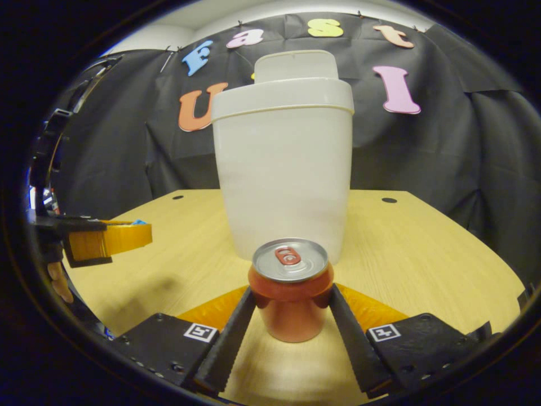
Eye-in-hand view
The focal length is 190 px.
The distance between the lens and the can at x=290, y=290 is 10.3 centimetres.
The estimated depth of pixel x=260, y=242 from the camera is 27.6 centimetres.
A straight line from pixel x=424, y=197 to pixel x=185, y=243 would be 87.6 centimetres long.
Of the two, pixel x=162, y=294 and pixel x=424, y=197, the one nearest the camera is pixel x=162, y=294.
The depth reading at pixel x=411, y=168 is 54.6 centimetres.
